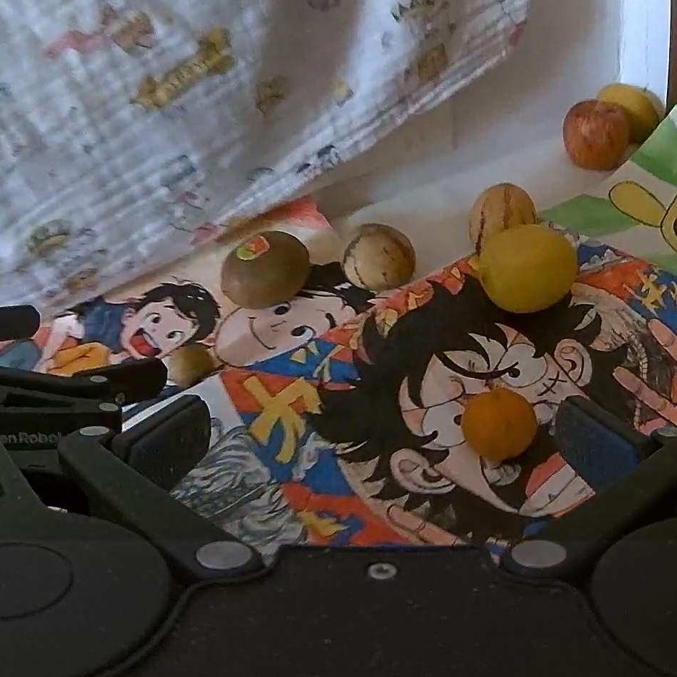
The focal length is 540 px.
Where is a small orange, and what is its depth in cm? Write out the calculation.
Position in the image: (499, 423)
Opposite edges: (465, 441), (533, 408)
Size in pixels = √((533 - 465)² + (441 - 408)²) = 76 px
Real size ≈ 3.7 cm
Depth = focal length · real size / size in pixels = 540 · 3.7 / 76 = 26.3 cm
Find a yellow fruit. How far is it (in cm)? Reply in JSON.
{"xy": [635, 100], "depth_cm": 46.7}
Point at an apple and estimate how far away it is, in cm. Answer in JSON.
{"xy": [596, 134], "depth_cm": 43.5}
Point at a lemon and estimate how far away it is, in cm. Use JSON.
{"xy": [528, 269], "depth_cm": 31.3}
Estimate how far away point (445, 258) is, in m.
0.396
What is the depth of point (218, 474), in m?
0.263
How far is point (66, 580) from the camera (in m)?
0.045
